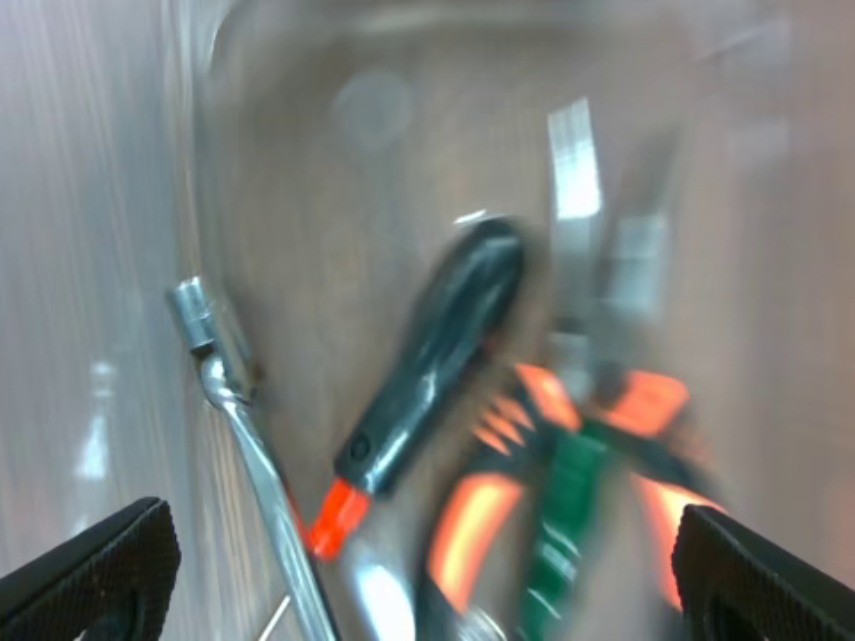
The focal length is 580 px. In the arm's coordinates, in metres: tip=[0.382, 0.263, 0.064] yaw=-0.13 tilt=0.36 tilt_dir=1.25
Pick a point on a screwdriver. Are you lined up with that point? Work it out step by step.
Screwdriver: pixel (467, 300)
Going straight down, the gripper lands at: (407, 421)
Error right in the image ~ 0.017 m
Error up in the image ~ 0.034 m
Image right, in the arm's axes = (cos(yaw), sin(yaw)) = (cos(-0.13), sin(-0.13)) = (0.992, -0.130)
Image up, in the arm's axes = (-sin(yaw), cos(yaw)) = (0.130, 0.992)
Move = error right * image right + error up * image up = 0.017 * (0.992, -0.130) + 0.034 * (0.130, 0.992) = (0.021, 0.032) m
New position = tip + move = (0.382, 0.263) + (0.021, 0.032) = (0.403, 0.295) m
Distance to move = sqrt(0.021**2 + 0.032**2) = 0.038 m
Lined up (within 0.02 m)? 0.038 >= 0.02, so no
